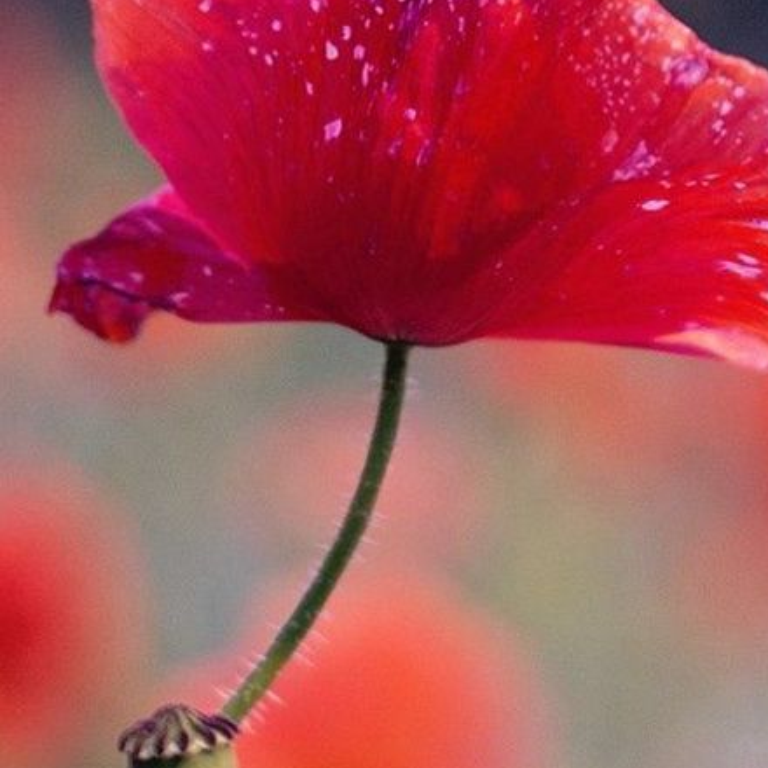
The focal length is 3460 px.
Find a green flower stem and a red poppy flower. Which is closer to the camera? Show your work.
Green flower stem: at (341, 541), depth ≈ 29.5 cm
Red poppy flower: at (456, 152), depth ≈ 33.1 cm
Depths: 29.5 < 33.1
Closer: green flower stem
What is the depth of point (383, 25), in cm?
33.0
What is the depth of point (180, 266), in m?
0.351
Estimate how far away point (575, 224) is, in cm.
33.3
